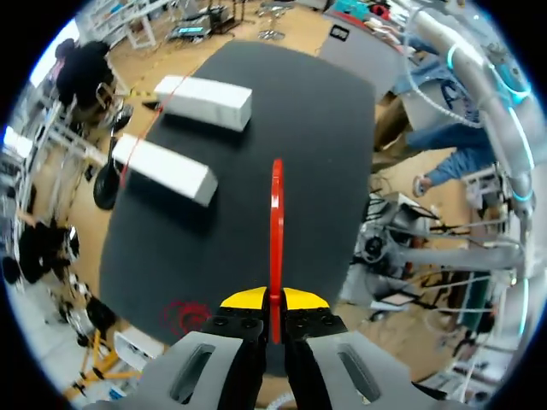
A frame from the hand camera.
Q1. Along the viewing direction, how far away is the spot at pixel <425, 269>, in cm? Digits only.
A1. 132.0

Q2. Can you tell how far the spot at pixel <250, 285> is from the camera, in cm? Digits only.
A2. 40.4

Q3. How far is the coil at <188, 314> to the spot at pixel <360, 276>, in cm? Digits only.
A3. 111.2

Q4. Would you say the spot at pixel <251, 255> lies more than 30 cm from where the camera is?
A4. Yes

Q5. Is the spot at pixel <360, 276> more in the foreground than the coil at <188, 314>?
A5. No

